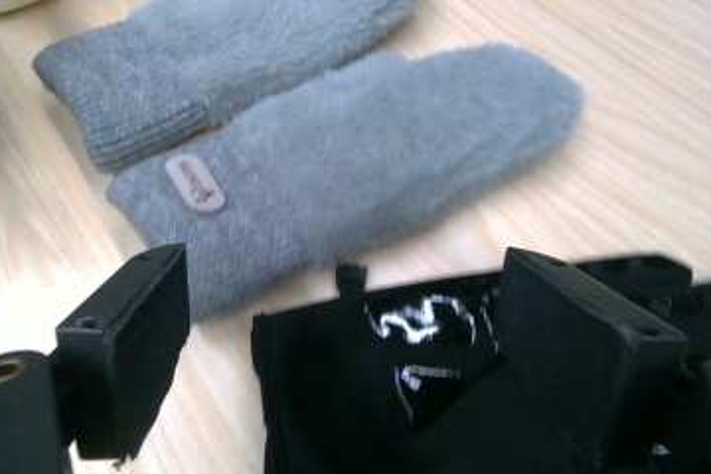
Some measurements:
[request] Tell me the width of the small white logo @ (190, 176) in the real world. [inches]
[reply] 0.6 in
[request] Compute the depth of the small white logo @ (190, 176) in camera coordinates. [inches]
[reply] 7.2 in
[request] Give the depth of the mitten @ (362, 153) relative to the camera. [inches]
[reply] 7.4 in
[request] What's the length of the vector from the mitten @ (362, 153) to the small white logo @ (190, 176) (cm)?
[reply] 7.5 cm
